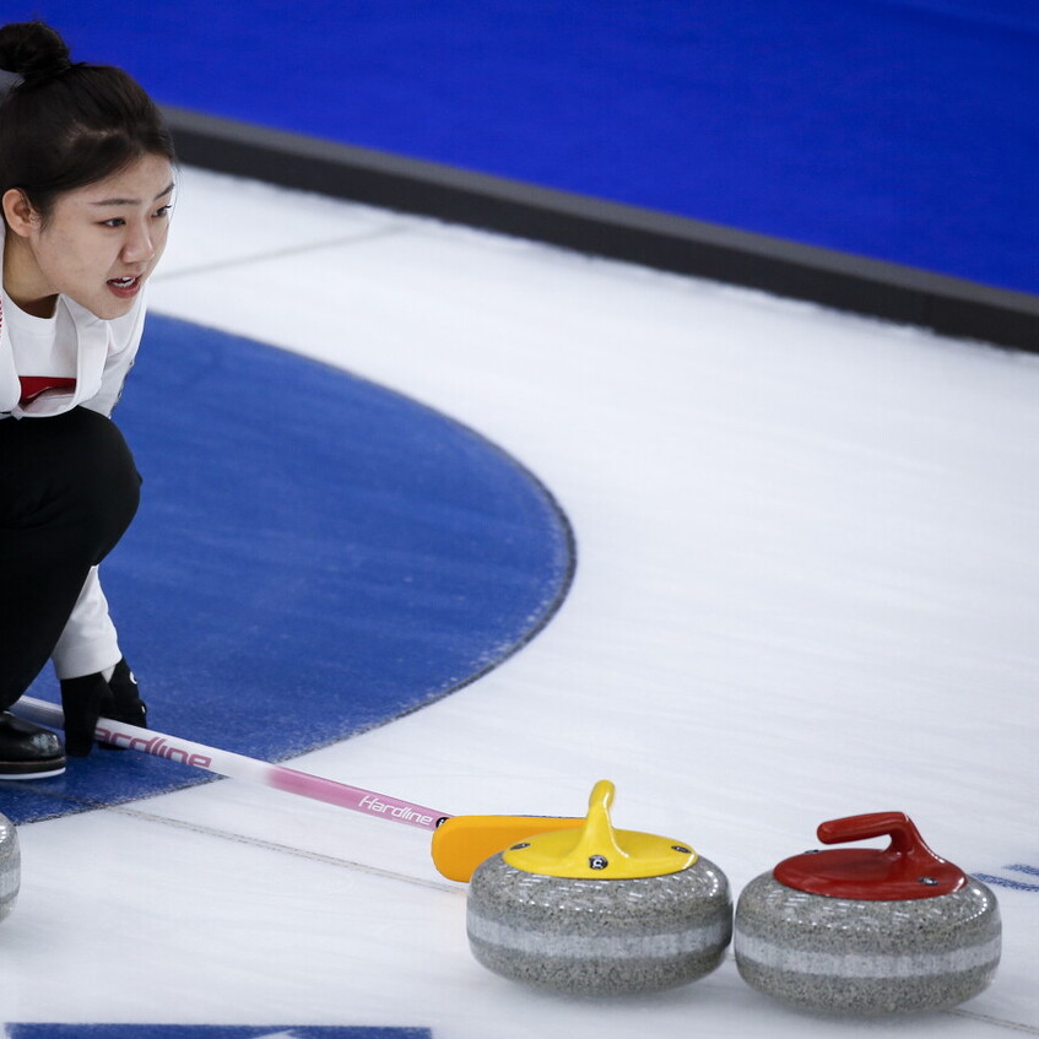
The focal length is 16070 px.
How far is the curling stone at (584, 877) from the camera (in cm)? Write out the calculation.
Endpoints: (465, 907), (733, 907)
True span ≈ 28.7 cm
Apparent span = 733 − 465 = 268 px
Depth = focal length × true span ÷ apparent span = 16070 × 28.7 ÷ 268 = 1720.9 cm
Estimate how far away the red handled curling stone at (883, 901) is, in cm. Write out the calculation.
Endpoints: (733, 920), (1002, 920)
True span ≈ 28.8 cm
Apparent span = 1002 − 733 = 269 px
Depth = focal length × true span ÷ apparent span = 16070 × 28.8 ÷ 269 = 1720.5 cm
